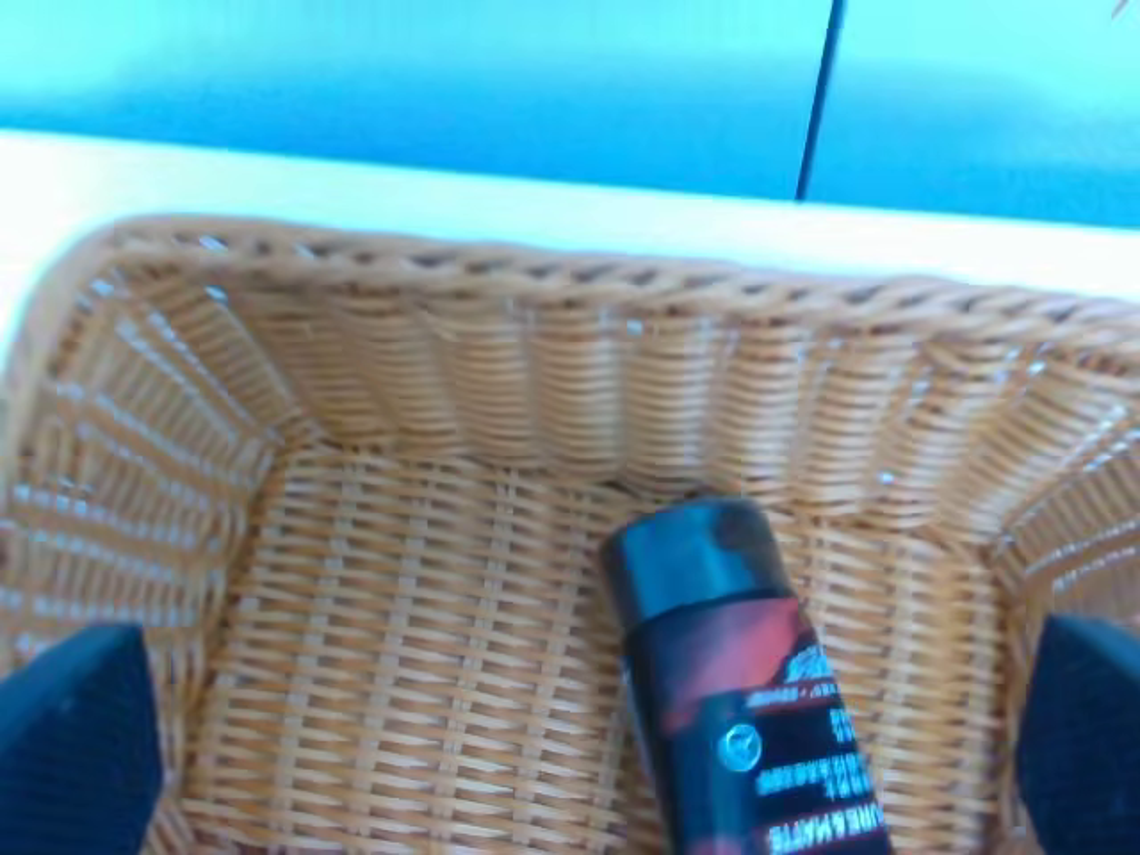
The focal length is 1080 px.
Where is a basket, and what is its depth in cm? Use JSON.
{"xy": [333, 458], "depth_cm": 32.4}
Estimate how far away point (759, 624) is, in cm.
25.0
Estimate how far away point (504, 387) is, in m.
0.285
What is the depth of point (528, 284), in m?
0.246
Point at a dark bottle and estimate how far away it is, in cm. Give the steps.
Position in the image: (754, 757)
Endpoints: (638, 721), (828, 666)
Size in the image = sqrt((828 - 638)^2 + (721 - 666)^2) = 198 px
Real size: about 4.7 cm
Depth = focal length * real size / size in the image = 1080 * 4.7 / 198 = 25.6 cm
